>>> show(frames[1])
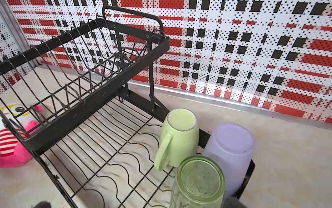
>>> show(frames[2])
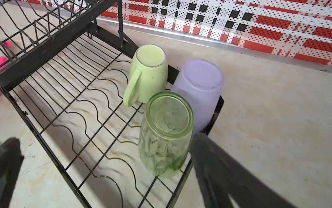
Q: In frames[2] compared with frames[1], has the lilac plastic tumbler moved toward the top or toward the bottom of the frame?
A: toward the top
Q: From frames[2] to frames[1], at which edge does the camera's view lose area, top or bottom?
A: bottom
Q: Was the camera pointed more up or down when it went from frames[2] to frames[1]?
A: up
